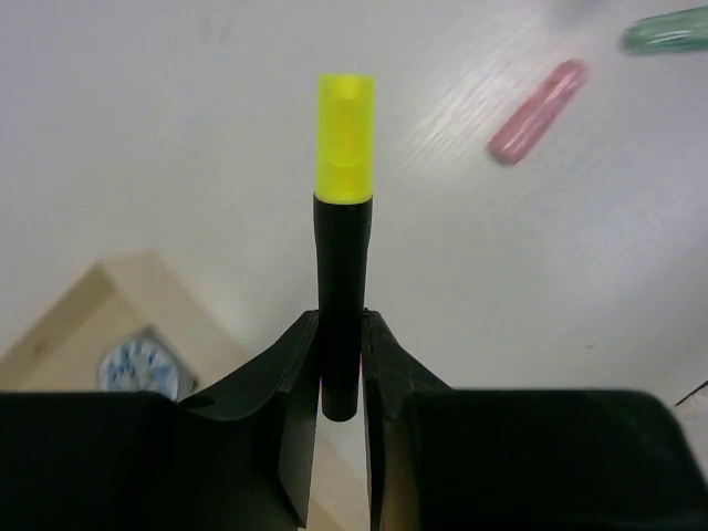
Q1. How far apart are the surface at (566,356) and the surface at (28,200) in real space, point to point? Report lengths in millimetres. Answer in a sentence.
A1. distance from the surface at (566,356) to the surface at (28,200) is roughly 468 millimetres

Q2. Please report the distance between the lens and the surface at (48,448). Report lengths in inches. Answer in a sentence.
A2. The z-distance from the camera to the surface at (48,448) is 1.2 inches.

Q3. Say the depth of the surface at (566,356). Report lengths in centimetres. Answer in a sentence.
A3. In camera coordinates, the surface at (566,356) has a depth of 35.0 centimetres.

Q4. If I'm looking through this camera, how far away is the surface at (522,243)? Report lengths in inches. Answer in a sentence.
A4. The surface at (522,243) is at a depth of 13.4 inches.

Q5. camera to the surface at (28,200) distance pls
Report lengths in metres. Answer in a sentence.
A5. The z-distance from the camera to the surface at (28,200) is 0.365 metres.

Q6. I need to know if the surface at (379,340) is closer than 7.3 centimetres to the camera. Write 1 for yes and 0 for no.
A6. 0

